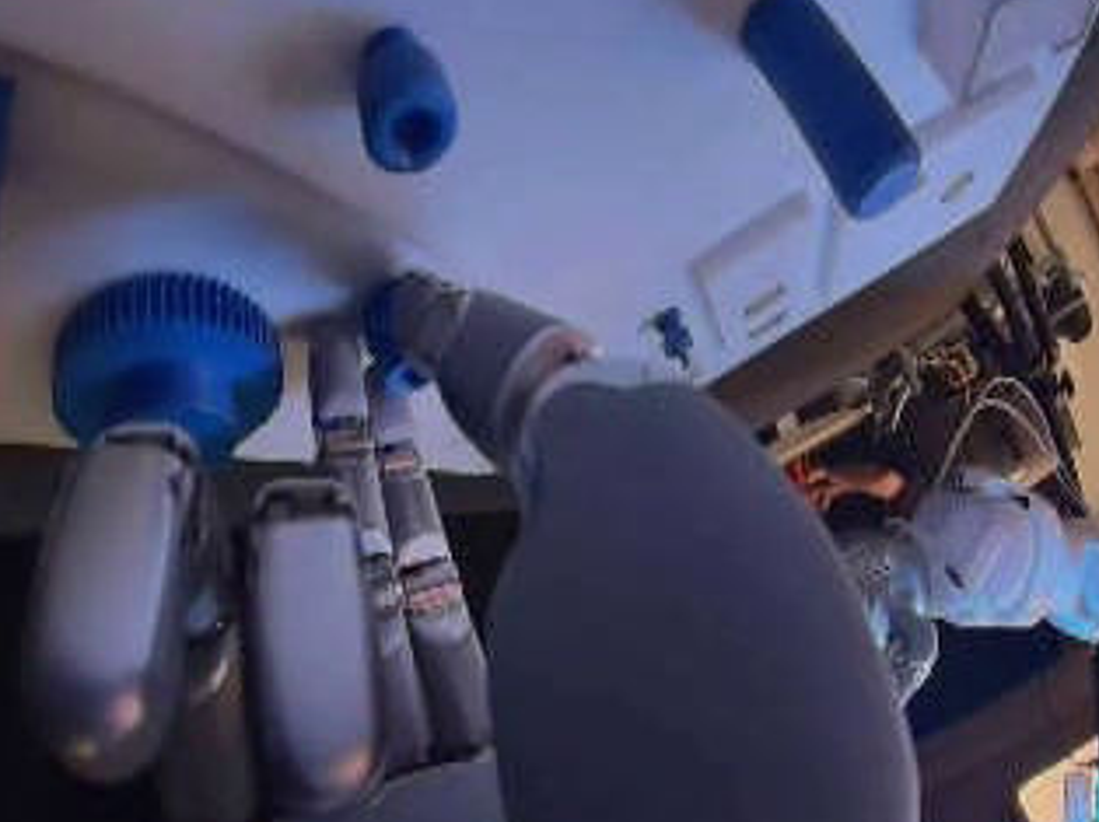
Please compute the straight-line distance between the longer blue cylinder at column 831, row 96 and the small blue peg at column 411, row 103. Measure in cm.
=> 6.8 centimeters
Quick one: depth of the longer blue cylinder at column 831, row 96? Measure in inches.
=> 2.3 inches
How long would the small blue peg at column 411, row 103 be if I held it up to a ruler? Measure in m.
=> 0.018 meters
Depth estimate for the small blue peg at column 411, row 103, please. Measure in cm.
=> 5.2 centimeters
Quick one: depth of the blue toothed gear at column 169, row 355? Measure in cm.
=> 8.3 centimeters
